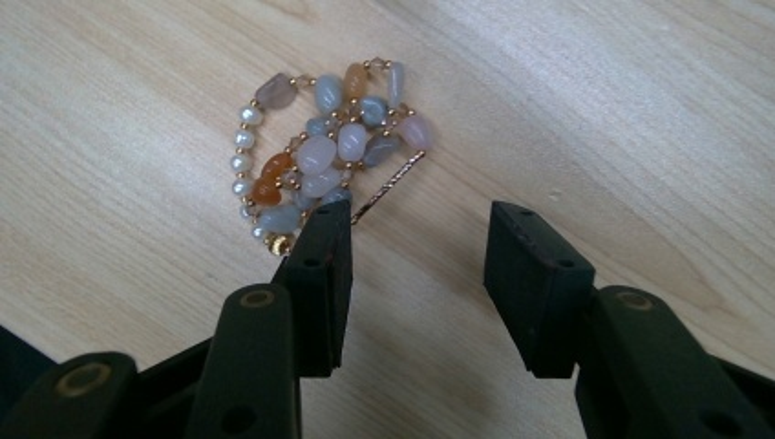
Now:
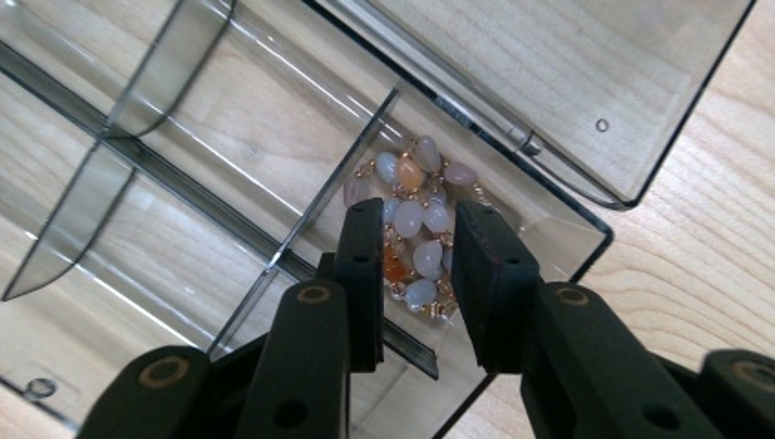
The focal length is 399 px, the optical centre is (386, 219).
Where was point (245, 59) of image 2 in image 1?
out of view
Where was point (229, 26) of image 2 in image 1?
out of view
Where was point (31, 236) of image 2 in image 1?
out of view
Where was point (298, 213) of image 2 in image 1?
out of view
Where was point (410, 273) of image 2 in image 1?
moved
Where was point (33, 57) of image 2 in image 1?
out of view
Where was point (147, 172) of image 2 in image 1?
out of view
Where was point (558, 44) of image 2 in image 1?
out of view
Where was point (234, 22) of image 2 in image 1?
out of view
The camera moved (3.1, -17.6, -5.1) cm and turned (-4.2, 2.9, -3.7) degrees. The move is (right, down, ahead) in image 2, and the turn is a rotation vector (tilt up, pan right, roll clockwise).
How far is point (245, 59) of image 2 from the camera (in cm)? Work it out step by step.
In image 1: out of view, so can't triangulate
Depth ≈ 12.9 cm
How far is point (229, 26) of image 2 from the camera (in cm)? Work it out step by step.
In image 1: out of view, so can't triangulate
Depth ≈ 12.7 cm
